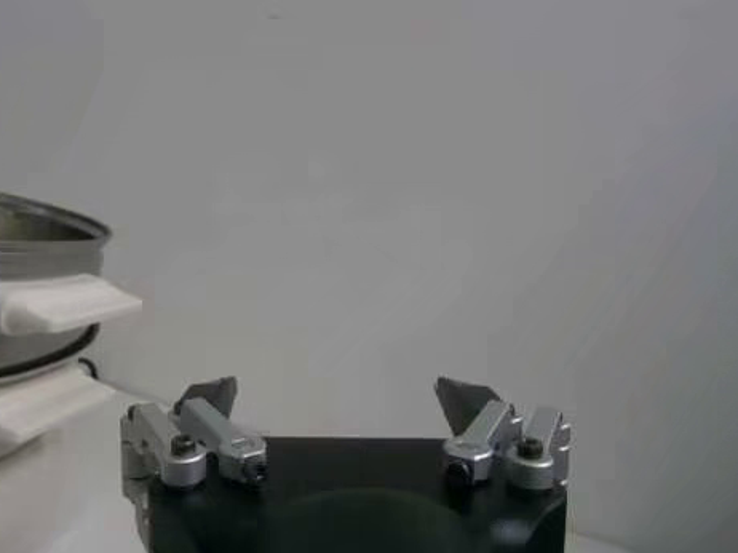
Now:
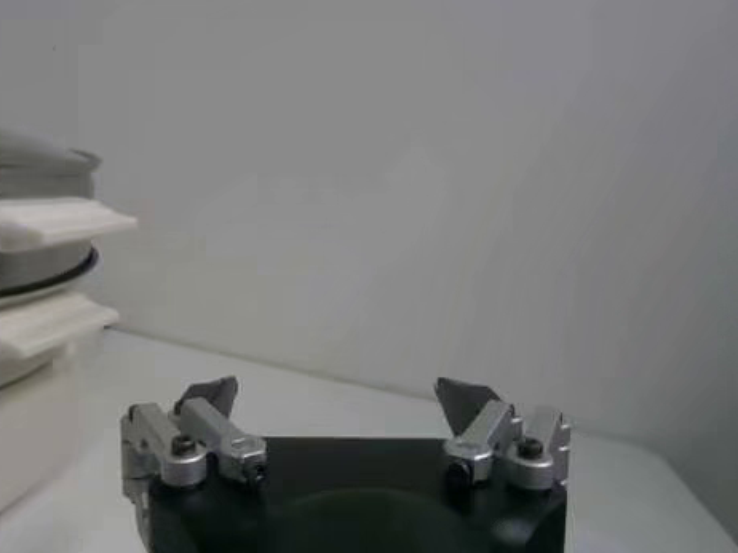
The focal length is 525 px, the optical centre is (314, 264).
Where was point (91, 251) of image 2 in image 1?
[93, 324]
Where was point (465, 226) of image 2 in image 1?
[465, 307]
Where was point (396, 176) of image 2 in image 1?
[399, 254]
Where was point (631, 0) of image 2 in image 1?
[632, 104]
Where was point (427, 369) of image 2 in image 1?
hidden
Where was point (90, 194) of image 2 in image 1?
[97, 271]
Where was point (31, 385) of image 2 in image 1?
[20, 460]
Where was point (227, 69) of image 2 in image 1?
[240, 139]
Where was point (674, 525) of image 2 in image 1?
out of view
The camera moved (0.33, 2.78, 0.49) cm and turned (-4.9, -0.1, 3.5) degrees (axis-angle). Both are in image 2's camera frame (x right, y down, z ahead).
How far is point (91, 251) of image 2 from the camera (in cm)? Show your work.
Match in image 1: (93, 324)
Lens distortion: small
With the camera's turn undone = (93, 324) rotated by (4.9, 0.1, -3.5) degrees = (98, 292)
Disparity in y = 292 - 251 = 41 px
Pixels from centre = 292 - 264 = 28 px
Depth = (focal length * move down - pixels from centre * move ahead) / disparity = (525 * 2.78 - 28 * 0.49) / 41 = (1459.5 - 13.72) / 41 = 1445.78 / 41 = 35.3 cm
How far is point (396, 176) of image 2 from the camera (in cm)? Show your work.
Match in image 1: (399, 254)
Lens distortion: small
With the camera's turn undone = (399, 254) rotated by (4.9, 0.1, -3.5) degrees = (398, 204)
Disparity in y = 204 - 176 = 28 px
Pixels from centre = 204 - 264 = -60 px
Depth = (focal length * move down - pixels from centre * move ahead) / disparity = (525 * 2.78 - (-60) * 0.49) / 28 = (1459.5 - (-29.4)) / 28 = 1488.9 / 28 = 53.2 cm
